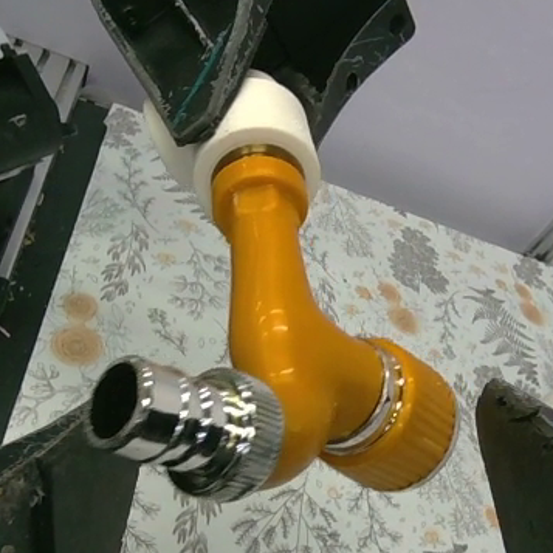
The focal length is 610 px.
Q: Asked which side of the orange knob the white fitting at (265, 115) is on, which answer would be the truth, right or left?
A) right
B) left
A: B) left
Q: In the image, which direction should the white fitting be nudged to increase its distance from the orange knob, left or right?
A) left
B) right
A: A) left
